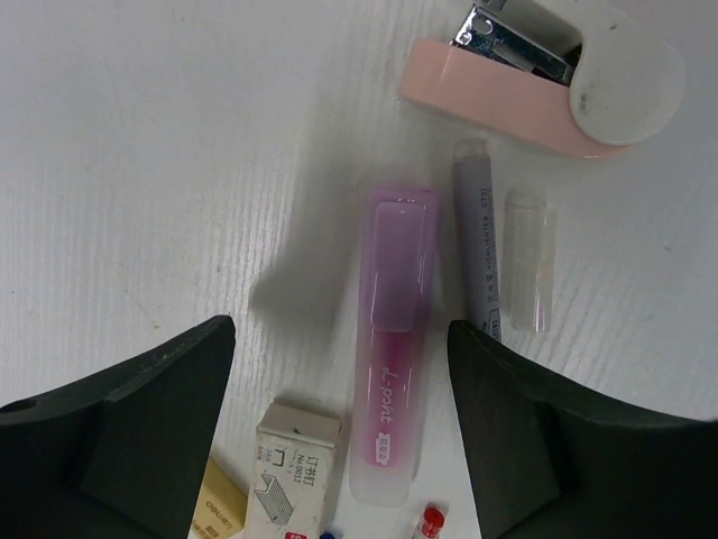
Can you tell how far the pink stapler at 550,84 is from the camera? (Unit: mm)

107 millimetres

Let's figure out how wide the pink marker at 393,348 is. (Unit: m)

0.022 metres

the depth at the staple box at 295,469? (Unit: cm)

15.9 centimetres

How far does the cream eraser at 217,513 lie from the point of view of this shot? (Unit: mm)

173 millimetres

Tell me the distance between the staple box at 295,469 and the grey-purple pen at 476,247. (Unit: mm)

101 millimetres

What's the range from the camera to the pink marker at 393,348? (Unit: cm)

14.2 centimetres

